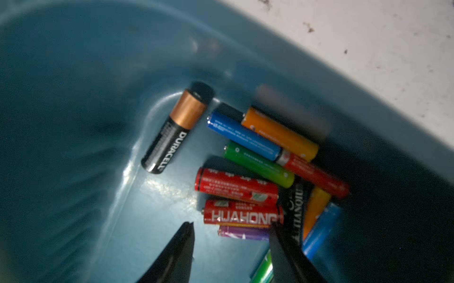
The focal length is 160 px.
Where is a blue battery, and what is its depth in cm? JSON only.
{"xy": [224, 125], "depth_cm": 8.5}
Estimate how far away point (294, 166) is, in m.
0.087
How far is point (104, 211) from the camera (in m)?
0.107
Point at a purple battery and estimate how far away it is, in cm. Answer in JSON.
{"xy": [243, 233], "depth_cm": 9.9}
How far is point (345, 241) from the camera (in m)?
0.087
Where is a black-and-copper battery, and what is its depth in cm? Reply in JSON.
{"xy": [189, 107], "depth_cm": 8.1}
